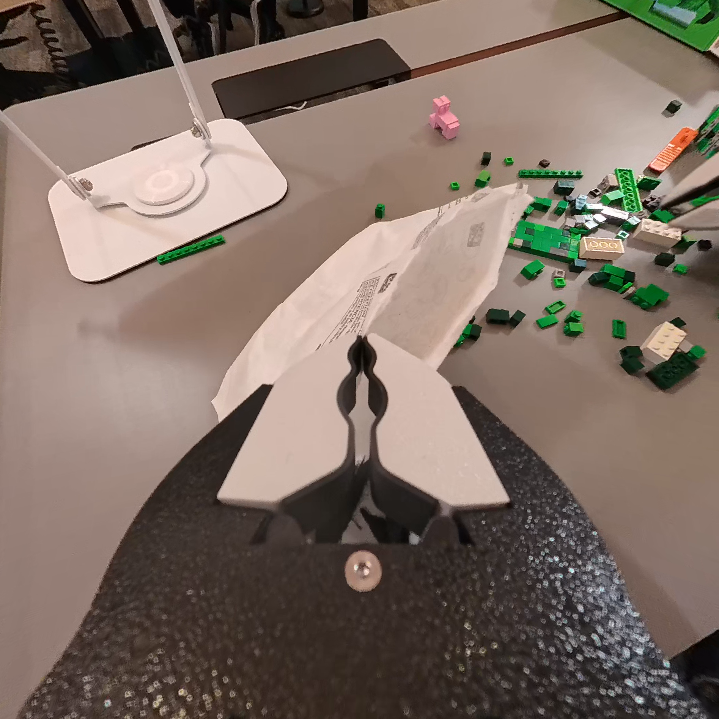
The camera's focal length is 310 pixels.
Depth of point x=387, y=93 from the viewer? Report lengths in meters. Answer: 0.392 metres
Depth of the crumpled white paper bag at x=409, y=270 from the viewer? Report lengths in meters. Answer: 0.141 metres
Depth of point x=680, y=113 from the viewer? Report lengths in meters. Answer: 0.357 metres
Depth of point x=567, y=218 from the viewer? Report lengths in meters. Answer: 0.300 metres
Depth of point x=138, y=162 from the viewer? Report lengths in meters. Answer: 0.345 metres
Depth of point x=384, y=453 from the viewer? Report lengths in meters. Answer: 0.074 metres
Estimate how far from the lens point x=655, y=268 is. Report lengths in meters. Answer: 0.274 metres
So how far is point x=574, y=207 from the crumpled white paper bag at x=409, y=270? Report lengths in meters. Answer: 0.264 metres
